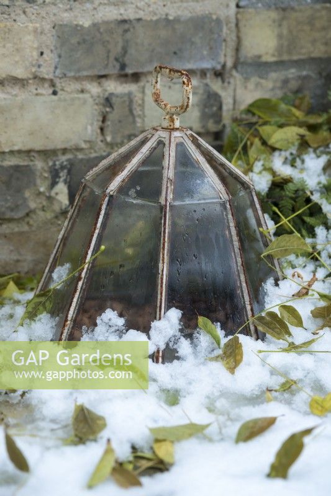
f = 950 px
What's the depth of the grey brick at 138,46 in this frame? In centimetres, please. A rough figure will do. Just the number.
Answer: 140
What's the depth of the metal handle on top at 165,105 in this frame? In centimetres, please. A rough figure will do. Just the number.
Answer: 120
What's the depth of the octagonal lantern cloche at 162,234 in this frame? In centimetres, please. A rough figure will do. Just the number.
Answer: 117
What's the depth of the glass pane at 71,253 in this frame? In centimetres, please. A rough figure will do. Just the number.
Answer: 123
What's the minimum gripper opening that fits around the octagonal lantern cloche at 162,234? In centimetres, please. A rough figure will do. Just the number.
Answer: 29
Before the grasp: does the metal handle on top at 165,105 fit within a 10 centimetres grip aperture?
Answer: Yes.
